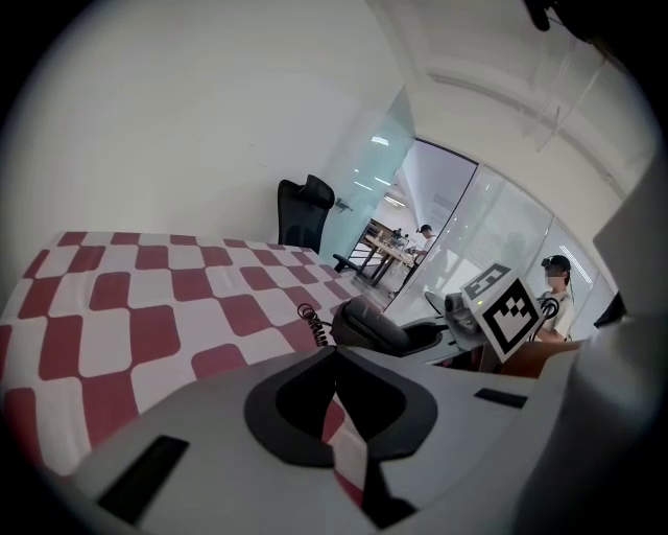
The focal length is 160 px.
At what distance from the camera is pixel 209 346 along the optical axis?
16.0 centimetres

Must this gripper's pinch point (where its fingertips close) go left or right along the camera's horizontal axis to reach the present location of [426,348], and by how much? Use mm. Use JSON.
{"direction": "right", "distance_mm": 93}

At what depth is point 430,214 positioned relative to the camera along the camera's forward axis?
2154mm

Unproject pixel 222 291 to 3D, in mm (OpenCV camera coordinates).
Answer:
(-197, 40, 248)

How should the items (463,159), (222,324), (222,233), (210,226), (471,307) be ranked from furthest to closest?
(463,159)
(222,233)
(210,226)
(222,324)
(471,307)

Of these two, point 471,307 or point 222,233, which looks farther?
point 222,233

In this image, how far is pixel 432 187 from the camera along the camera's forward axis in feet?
6.51

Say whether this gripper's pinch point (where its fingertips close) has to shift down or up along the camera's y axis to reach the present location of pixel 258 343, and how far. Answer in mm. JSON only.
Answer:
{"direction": "down", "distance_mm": 55}

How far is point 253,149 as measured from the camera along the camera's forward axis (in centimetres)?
69.4

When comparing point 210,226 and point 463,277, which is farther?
point 463,277

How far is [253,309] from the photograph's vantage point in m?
0.25

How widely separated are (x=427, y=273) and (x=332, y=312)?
6.012ft

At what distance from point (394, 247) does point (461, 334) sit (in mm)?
2895

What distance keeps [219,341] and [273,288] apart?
16.5 centimetres

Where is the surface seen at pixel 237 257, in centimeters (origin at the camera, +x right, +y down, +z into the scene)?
(-23.5, -2.8, 35.4)

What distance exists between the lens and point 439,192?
6.326 ft

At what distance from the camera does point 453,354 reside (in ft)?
0.39

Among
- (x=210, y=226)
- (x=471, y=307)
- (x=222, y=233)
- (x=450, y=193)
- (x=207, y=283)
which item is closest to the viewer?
(x=471, y=307)

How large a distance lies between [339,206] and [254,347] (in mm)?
1396

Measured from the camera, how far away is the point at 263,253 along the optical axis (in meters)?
0.44

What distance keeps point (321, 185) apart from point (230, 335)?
3.592ft

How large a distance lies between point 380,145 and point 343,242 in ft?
3.83

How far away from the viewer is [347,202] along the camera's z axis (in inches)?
59.88

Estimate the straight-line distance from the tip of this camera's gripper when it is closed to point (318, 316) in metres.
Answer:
0.22

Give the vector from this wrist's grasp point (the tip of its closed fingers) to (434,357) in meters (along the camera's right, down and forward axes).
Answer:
(0.092, 0.034, 0.018)

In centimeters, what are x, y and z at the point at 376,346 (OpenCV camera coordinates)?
(4.9, 8.8, 16.4)

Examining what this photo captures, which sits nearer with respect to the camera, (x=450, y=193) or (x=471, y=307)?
(x=471, y=307)
